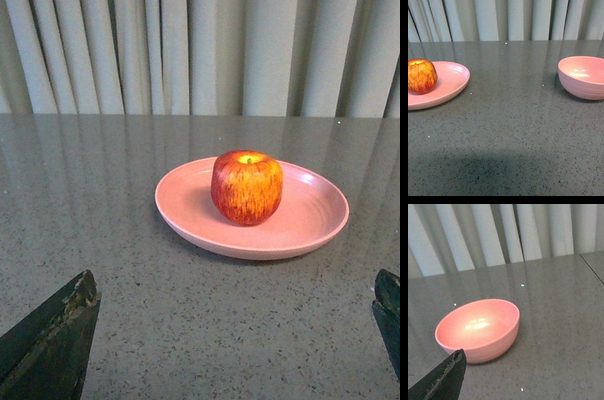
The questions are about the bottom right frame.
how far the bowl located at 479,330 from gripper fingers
313 mm.
